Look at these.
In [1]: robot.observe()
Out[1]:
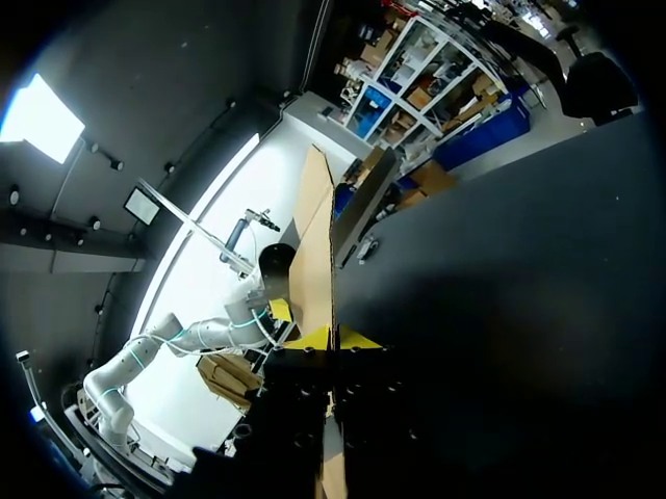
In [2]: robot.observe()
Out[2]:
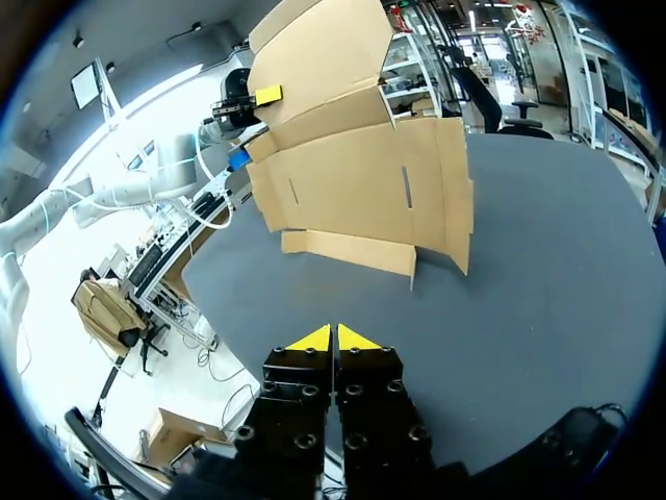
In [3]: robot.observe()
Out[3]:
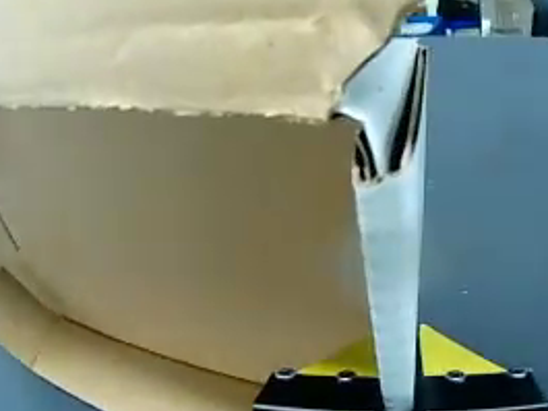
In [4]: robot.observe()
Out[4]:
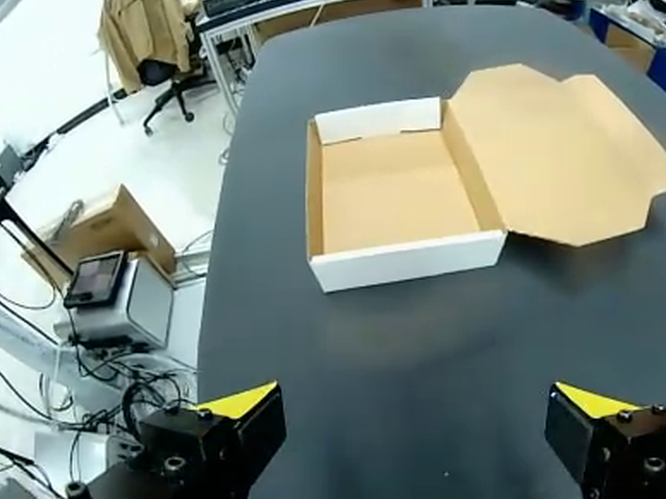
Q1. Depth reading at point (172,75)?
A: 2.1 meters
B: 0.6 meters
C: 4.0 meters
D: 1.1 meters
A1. A

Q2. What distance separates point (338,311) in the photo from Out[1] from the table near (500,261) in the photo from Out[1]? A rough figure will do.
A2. 0.5 meters

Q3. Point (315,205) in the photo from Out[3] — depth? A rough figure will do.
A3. 0.1 meters

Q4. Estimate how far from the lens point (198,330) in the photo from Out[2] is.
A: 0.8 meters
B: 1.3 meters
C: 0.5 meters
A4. B

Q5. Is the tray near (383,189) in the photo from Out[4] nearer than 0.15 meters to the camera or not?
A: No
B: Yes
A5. A

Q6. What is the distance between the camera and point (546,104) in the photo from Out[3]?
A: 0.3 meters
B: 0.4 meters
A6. A

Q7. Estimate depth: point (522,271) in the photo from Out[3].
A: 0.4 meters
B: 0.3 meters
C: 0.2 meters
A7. C

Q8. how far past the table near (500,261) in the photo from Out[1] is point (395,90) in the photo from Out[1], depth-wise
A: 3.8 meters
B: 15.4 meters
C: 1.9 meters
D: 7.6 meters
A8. C

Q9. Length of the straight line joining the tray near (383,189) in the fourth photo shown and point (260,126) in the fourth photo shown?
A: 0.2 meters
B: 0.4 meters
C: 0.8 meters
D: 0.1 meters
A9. A

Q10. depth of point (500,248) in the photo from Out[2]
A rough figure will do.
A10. 0.2 meters

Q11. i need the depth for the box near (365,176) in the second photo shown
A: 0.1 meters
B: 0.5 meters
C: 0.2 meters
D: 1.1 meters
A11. C

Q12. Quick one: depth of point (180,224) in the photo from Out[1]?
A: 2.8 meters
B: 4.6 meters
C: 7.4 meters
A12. A

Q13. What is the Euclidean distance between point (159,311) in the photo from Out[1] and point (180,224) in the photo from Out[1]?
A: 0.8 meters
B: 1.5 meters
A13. B

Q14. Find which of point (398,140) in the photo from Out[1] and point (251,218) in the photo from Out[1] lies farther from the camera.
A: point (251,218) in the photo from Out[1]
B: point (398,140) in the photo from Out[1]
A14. B

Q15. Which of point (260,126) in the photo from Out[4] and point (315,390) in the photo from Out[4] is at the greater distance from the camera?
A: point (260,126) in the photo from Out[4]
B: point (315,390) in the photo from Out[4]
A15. A

